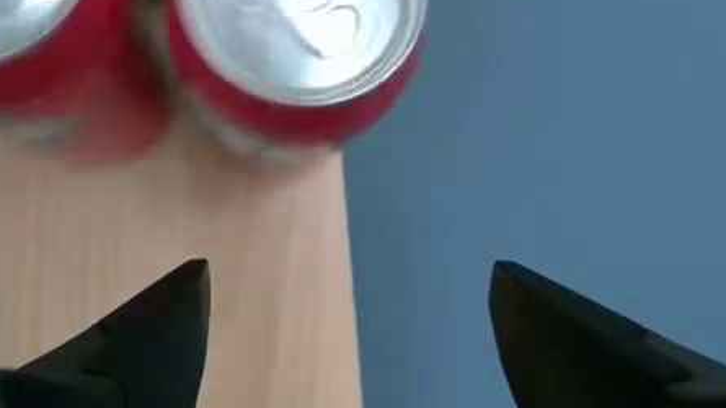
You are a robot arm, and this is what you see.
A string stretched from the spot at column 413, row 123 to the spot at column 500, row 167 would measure 5.6cm.
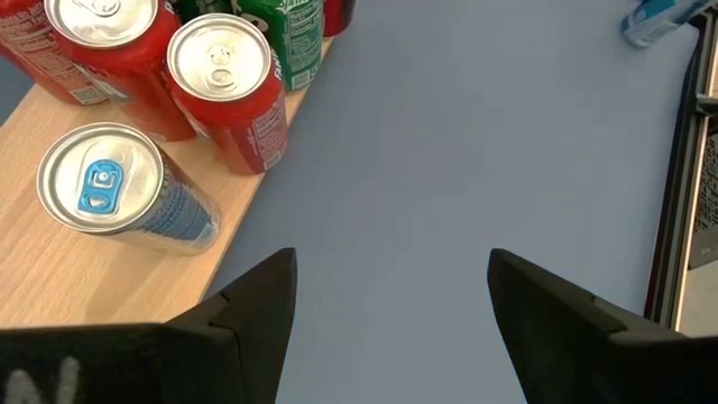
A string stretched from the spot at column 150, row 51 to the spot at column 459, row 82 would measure 32.3cm.
